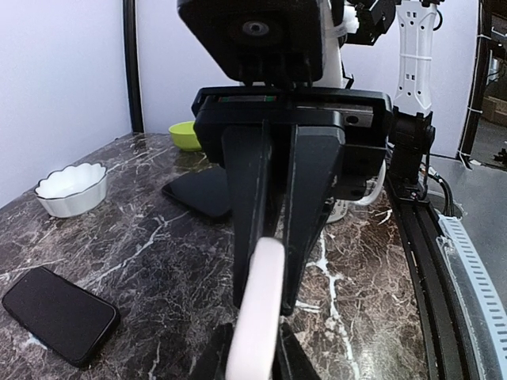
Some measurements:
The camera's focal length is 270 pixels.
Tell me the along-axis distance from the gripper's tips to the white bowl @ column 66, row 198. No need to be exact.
approx. 10 inches

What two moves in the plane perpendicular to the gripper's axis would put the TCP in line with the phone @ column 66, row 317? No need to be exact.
7 inches left and 4 inches down

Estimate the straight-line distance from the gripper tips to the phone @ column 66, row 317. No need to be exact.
approx. 9 inches

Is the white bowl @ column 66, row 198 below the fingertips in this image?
nope

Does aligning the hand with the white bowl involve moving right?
nope

